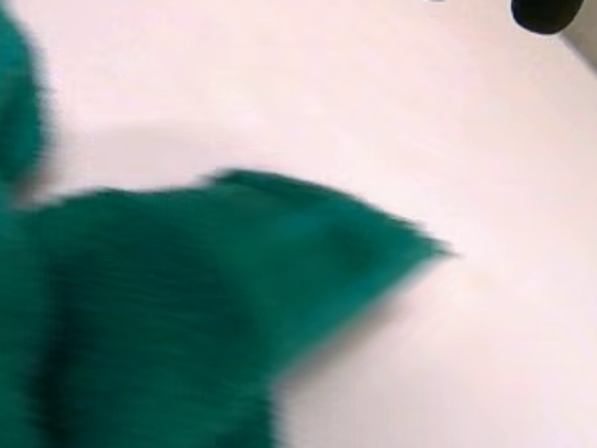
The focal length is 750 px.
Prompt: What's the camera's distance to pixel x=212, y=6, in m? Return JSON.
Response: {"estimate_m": 0.386}

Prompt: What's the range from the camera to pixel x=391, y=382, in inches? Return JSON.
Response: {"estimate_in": 11.3}

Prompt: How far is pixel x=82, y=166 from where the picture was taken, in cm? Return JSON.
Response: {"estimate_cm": 27.3}

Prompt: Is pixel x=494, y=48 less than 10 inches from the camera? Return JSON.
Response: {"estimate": false}

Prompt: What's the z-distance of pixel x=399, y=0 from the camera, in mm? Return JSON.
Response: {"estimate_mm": 525}

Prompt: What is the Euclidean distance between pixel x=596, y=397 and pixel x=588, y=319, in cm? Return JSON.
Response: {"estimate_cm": 5.2}

